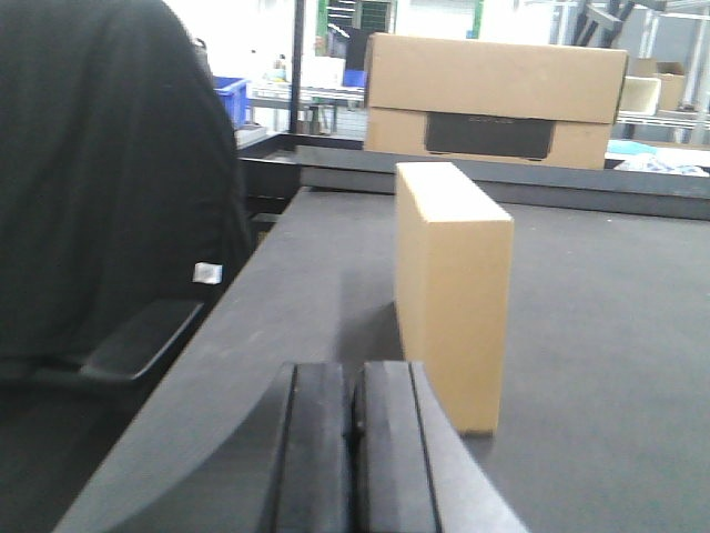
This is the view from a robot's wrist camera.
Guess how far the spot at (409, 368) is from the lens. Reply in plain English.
It's 10.6cm away.
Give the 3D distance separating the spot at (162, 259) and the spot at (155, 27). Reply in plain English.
The distance is about 37.2cm.
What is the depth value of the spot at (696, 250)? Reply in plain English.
Its depth is about 84.1cm.
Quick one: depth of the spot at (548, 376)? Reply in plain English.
The camera is 45.0cm from the spot at (548, 376).
